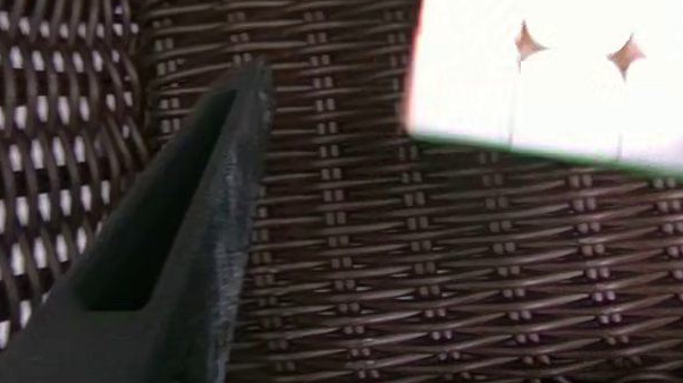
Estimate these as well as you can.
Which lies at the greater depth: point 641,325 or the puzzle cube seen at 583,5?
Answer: point 641,325
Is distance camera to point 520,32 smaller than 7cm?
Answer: no
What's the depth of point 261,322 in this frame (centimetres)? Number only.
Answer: 20.8
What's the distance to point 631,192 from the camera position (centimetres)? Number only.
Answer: 18.6
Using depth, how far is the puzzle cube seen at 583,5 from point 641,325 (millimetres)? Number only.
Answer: 95
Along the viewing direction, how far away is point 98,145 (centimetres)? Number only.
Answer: 20.0
